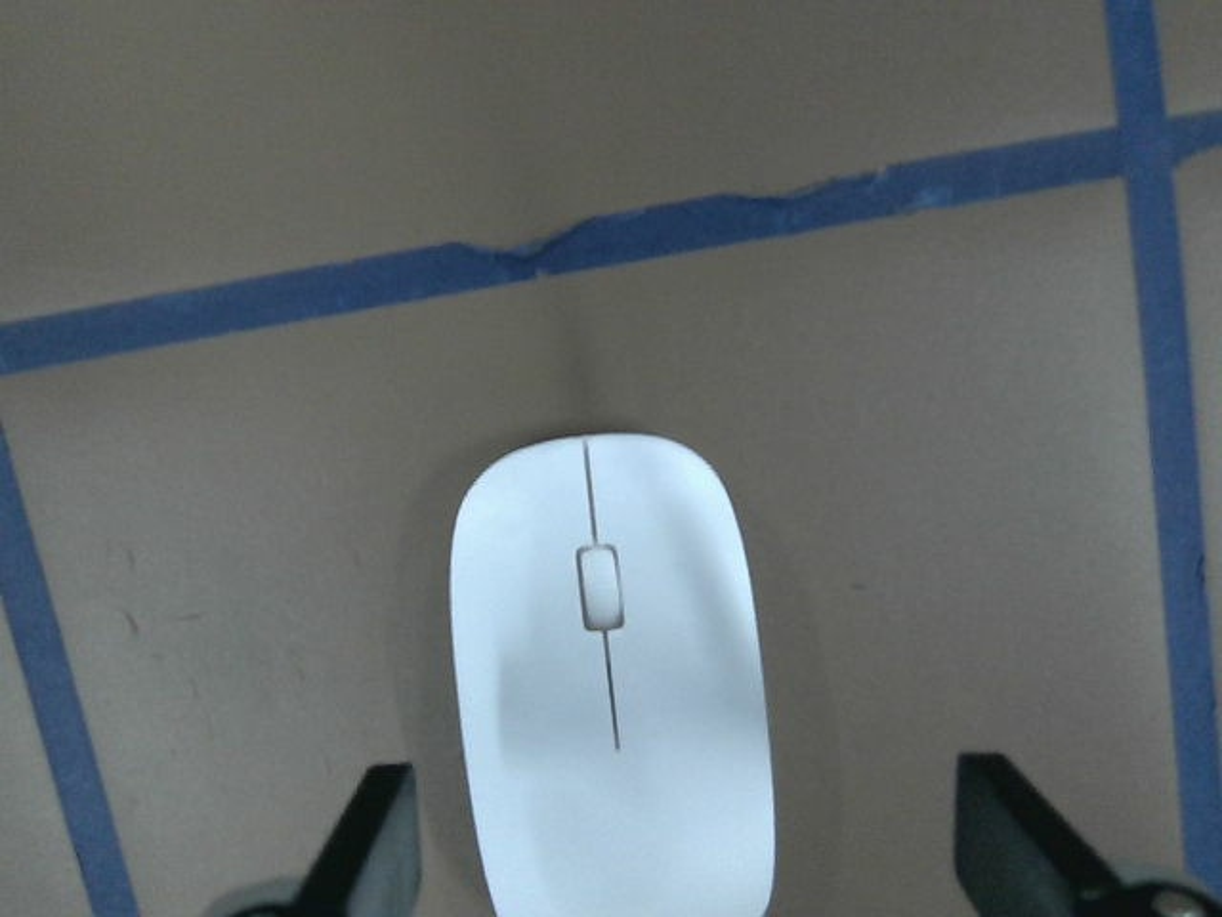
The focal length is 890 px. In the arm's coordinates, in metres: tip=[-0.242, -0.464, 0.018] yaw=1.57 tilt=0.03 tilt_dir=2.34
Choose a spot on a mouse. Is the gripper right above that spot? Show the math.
Mouse: pixel (608, 669)
Spot straight below the gripper: (675, 755)
Offset right in the picture ≈ -0.012 m
Offset up in the picture ≈ 0.017 m
Picture right, in the arm's axes = (cos(yaw), sin(yaw)) = (cos(1.57), sin(1.57)) = (0.001, 1.000)
Picture up, in the arm's axes = (-sin(yaw), cos(yaw)) = (-1.000, 0.001)
Move = offset right · picture right + offset up · picture up = -0.012 · (0.001, 1.000) + 0.017 · (-1.000, 0.001) = (-0.017, -0.012) m
New position = tip + move = (-0.242, -0.464) + (-0.017, -0.012) = (-0.259, -0.476) m
Distance to move = √((-0.017)² + (-0.012)²) = 0.021 m
Lined up (within 0.02 m)? 0.021 ≥ 0.02, so no
